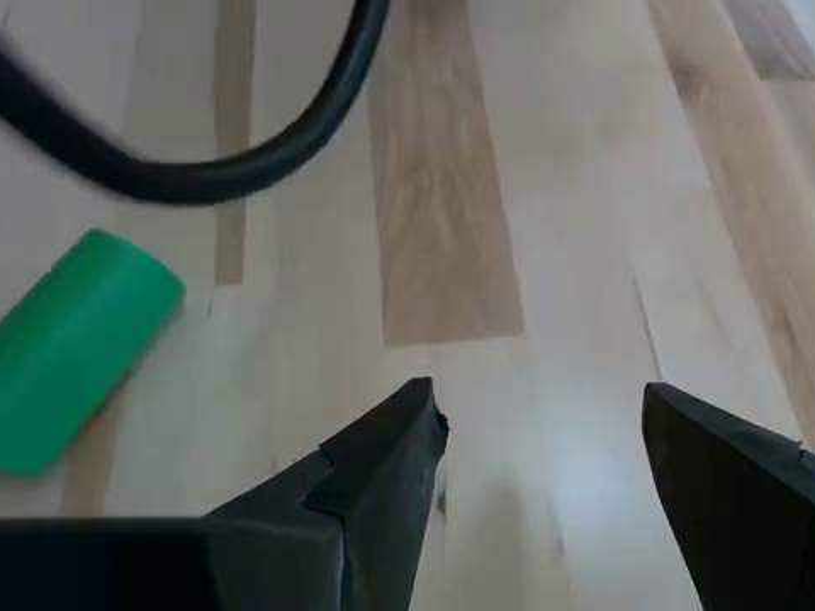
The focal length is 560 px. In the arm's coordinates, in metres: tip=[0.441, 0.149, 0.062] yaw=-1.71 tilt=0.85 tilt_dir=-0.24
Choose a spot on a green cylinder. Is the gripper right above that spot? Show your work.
Green cylinder: pixel (28, 389)
Spot straight below the gripper: (505, 470)
Offset right in the picture ≈ -0.121 m
Offset up in the picture ≈ 0.010 m
Picture right, in the arm's axes = (cos(yaw), sin(yaw)) = (cos(-1.71), sin(-1.71)) = (-0.139, -0.990)
Picture up, in the arm's axes = (-sin(yaw), cos(yaw)) = (0.990, -0.139)
Move = offset right · picture right + offset up · picture up = -0.121 · (-0.139, -0.990) + 0.010 · (0.990, -0.139) = (0.027, 0.118) m
New position = tip + move = (0.441, 0.149) + (0.027, 0.118) = (0.468, 0.267) m
Length of the move = √(0.027² + 0.118²) = 0.121 m
Lined up (within 0.02 m)? 0.121 ≥ 0.02, so no
